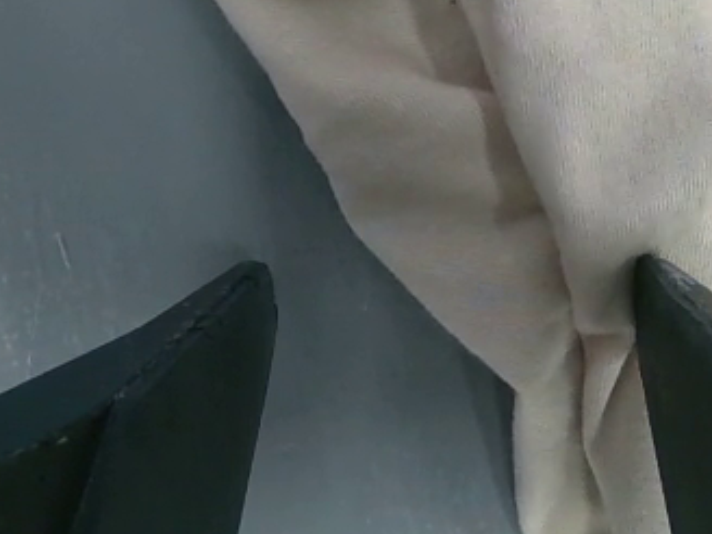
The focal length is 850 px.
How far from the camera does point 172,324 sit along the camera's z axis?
0.116 m

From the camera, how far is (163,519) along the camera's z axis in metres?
0.102

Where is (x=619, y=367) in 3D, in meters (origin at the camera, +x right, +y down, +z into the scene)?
(0.046, 0.017, 0.145)

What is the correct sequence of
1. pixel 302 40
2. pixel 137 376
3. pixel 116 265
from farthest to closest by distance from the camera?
pixel 116 265
pixel 302 40
pixel 137 376

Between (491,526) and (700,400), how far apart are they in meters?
0.072

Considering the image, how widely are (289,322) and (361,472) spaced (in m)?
0.032

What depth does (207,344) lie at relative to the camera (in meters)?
0.116

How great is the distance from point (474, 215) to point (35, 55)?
0.258 feet

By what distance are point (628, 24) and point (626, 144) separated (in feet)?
0.059

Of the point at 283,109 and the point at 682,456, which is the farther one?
the point at 283,109

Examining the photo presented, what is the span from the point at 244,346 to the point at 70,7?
0.065 metres

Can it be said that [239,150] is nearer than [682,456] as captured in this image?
No

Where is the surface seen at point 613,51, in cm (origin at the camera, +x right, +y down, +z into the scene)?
(3.8, -3.2, 12.1)

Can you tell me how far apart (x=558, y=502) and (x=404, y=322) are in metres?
0.046

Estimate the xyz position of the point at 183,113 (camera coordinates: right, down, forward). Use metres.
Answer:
(-0.030, -0.027, 0.149)

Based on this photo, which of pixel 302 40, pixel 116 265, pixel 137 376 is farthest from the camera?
pixel 116 265

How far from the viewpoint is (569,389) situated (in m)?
0.151

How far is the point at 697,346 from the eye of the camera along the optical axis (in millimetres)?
108

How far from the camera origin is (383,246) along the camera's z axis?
145 mm

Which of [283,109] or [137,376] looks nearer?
[137,376]

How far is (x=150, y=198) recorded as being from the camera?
5.98 inches

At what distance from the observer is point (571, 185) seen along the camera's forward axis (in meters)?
0.128

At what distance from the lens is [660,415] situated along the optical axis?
130 mm
